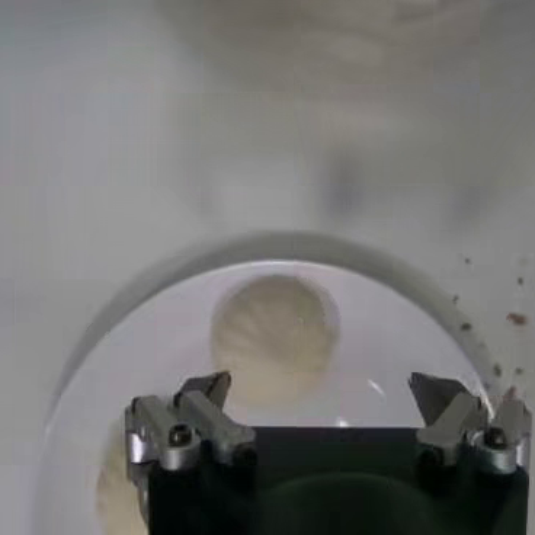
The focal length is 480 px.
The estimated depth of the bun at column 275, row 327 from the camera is 331 millimetres.
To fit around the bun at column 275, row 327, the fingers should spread 87 millimetres.
